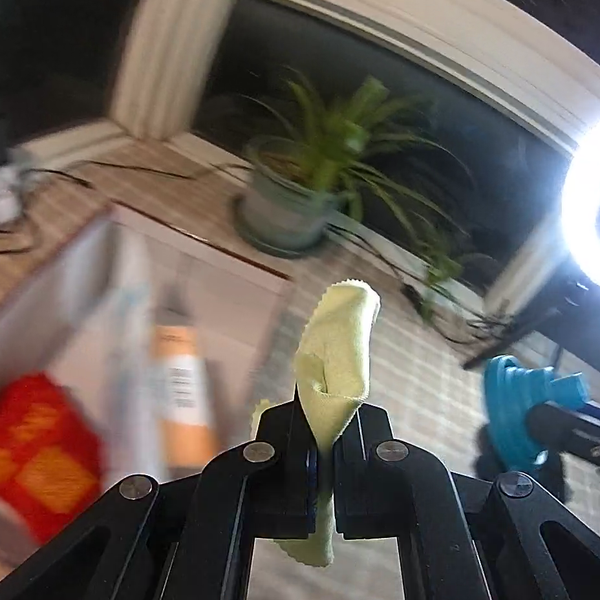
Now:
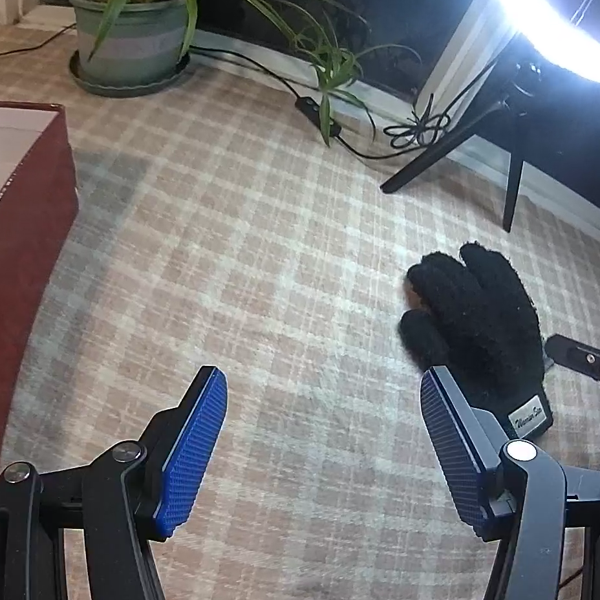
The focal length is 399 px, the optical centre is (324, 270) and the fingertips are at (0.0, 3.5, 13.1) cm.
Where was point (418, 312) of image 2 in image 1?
[486, 456]
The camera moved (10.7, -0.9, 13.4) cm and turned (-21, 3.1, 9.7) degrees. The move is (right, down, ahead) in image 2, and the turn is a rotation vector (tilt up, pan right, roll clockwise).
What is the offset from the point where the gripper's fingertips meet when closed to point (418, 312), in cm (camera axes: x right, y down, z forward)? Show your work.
Match in image 1: (486, 456)
Lens distortion: too large to triangulate
Estimated depth ≈ 31.8 cm
Right of the camera ≈ 7.7 cm
Down from the camera ≈ 3.4 cm
From the fingertips = (right, down, depth) - fingertips = (7.7, 3.4, 31.8) - (0.0, 3.5, 13.1) = (7.7, -0.1, 18.7) cm
Is that point where the fingertips would close? no
